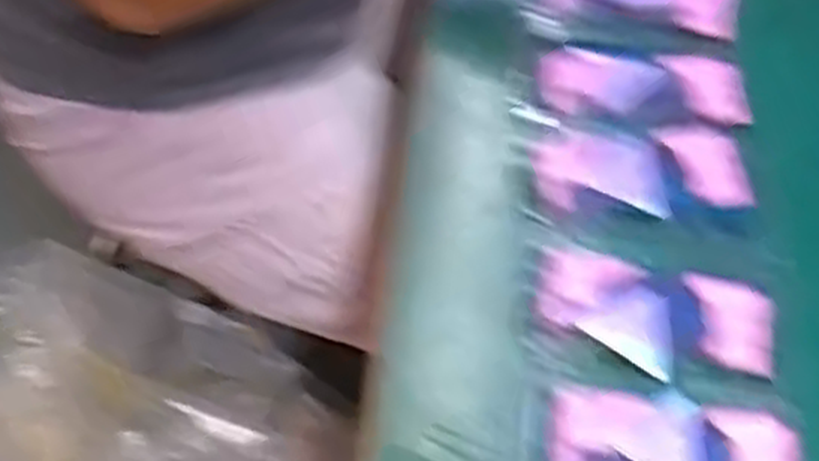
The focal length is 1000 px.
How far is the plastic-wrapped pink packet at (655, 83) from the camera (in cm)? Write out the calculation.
Edges: (533, 79), (746, 92)
Real size ~ 11.9 cm
Apparent size = sqrt((746 - 533)**2 + (92 - 79)**2) = 213 px
Distance from the camera = focal length * real size / apparent size = 1000 * 11.9 / 213 = 55.9 cm
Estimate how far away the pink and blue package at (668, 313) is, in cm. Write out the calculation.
Edges: (534, 297), (773, 347)
Real size ~ 11.6 cm
Apparent size = sqrt((773 - 534)**2 + (347 - 297)**2) = 244 px
Distance from the camera = focal length * real size / apparent size = 1000 * 11.6 / 244 = 47.5 cm
